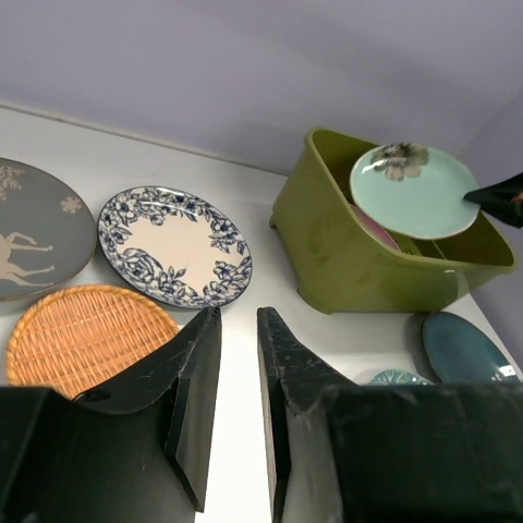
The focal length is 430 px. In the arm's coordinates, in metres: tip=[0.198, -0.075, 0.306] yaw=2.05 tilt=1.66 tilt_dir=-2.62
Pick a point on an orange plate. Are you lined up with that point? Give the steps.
Orange plate: pixel (87, 336)
Spot straight below the gripper: (85, 518)
Offset right in the image ≈ -0.040 m
Offset up in the image ≈ 0.164 m
Image right, in the arm's axes = (cos(yaw), sin(yaw)) = (cos(2.05), sin(2.05)) = (-0.461, 0.887)
Image up, in the arm's axes = (-sin(yaw), cos(yaw)) = (-0.887, -0.461)
Move = offset right * image right + offset up * image up = -0.040 * (-0.461, 0.887) + 0.164 * (-0.887, -0.461) = (-0.127, -0.111) m
New position = tip + move = (0.198, -0.075) + (-0.127, -0.111) = (0.071, -0.186) m
Length of the move = sqrt((-0.127)^2 + (-0.111)^2) = 0.169 m
Lined up (within 0.02 m)? 0.169 >= 0.02, so no
